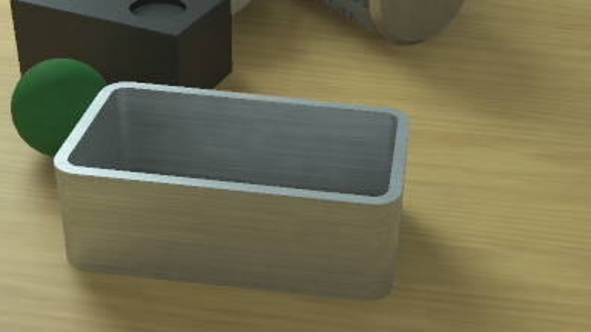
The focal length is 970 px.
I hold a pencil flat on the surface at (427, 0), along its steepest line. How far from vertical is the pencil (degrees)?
0
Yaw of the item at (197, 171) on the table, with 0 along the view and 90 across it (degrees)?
82
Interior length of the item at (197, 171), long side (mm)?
116
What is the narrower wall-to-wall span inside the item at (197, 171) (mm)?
60
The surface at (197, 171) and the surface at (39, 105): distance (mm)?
70
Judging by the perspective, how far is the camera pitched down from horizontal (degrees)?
33
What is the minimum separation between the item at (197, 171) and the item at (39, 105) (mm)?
10
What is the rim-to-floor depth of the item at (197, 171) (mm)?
39
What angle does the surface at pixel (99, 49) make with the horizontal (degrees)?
90
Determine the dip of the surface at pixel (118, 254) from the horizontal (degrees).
90
